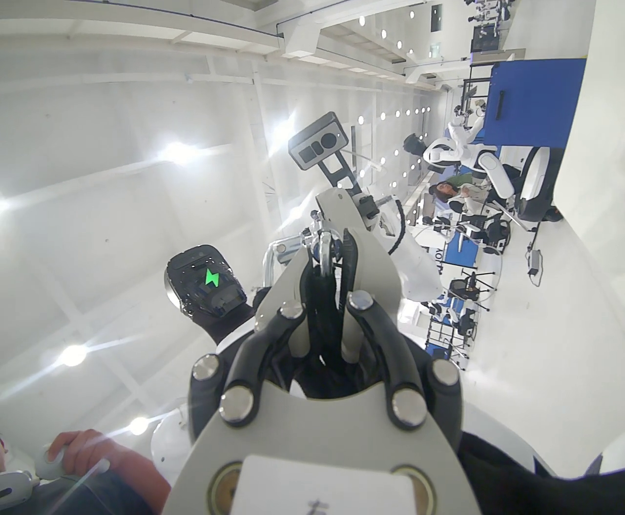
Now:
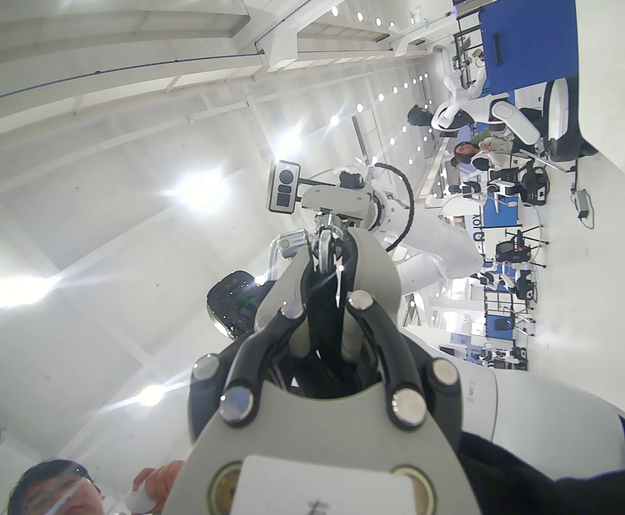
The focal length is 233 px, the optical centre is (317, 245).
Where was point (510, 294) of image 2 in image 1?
[453, 328]
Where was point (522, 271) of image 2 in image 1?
[468, 309]
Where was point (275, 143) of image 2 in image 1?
[271, 128]
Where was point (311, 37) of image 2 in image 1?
[333, 37]
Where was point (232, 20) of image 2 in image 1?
out of view
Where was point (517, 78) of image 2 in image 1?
[509, 136]
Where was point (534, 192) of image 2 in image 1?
[495, 242]
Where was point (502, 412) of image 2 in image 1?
hidden
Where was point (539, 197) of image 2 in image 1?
[498, 247]
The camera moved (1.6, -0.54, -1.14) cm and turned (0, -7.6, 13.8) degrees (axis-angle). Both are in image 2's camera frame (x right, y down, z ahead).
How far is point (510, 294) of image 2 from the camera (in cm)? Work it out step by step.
Same point in image 1: (453, 328)
Lens distortion: too large to triangulate
Depth ≈ 391.5 cm
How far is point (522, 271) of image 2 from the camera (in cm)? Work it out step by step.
Same point in image 1: (468, 309)
Lens distortion: too large to triangulate
Depth ≈ 353.2 cm
